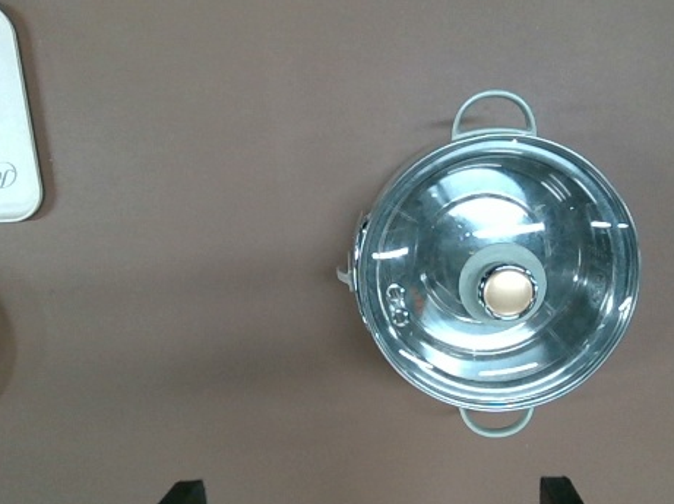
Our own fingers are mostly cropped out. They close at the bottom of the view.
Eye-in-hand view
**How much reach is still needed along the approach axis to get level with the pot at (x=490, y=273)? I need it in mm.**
281 mm

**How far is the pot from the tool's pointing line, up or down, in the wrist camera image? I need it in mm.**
Up: 34 mm

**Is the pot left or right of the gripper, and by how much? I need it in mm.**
Right: 75 mm

